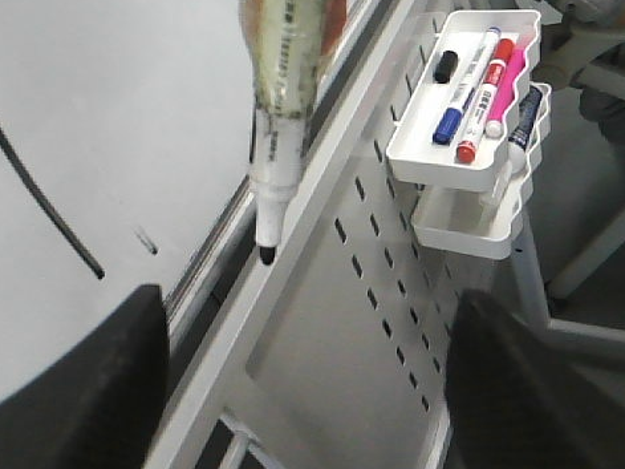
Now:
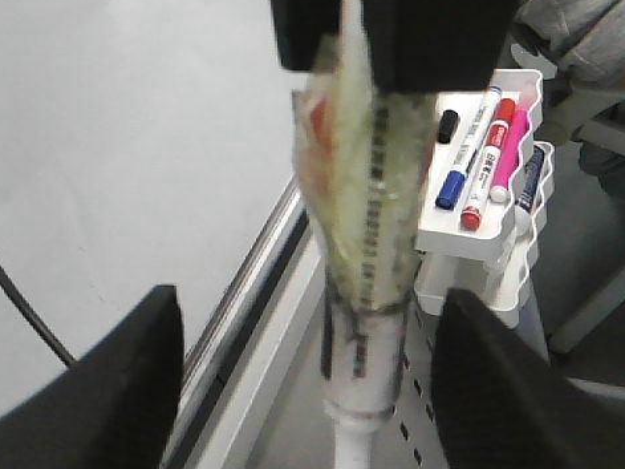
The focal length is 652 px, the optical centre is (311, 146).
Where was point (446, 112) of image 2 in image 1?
[446, 52]
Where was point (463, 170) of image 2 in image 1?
[460, 107]
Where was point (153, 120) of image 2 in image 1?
[155, 35]
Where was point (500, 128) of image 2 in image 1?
[498, 67]
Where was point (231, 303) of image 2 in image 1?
[232, 215]
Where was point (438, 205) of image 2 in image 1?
[435, 140]
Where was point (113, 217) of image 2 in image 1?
[119, 124]
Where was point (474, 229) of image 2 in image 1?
[469, 161]
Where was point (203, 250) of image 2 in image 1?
[205, 163]
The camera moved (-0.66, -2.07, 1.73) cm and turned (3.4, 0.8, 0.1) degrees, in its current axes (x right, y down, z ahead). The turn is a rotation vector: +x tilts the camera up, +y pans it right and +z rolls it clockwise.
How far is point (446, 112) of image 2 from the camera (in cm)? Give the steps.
In image 1: (446, 52)
Lens distortion: small
With the camera's turn undone = (446, 52) rotated by (-3.4, -0.8, -0.1) degrees = (436, 91)
Parallax in y = 91 − 112 = -21 px
Pixels from centre = 91 − 146 = -55 px
Depth = (focal length × move down − pixels from centre × move ahead) / parallax = (652 × (-2.07) − (-55) × 1.73) / (-21) = (-1349.64 − (-95.15)) / (-21) = -1254.49 / (-21) = 59.7 cm
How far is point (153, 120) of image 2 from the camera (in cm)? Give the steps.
In image 1: (155, 35)
Lens distortion: small
With the camera's turn undone = (155, 35) rotated by (-3.4, -0.8, -0.1) degrees = (147, 74)
Parallax in y = 74 − 120 = -46 px
Pixels from centre = 74 − 146 = -72 px
Depth = (focal length × move down − pixels from centre × move ahead) / parallax = (652 × (-2.07) − (-72) × 1.73) / (-46) = (-1349.64 − (-124.56)) / (-46) = -1225.08 / (-46) = 26.6 cm
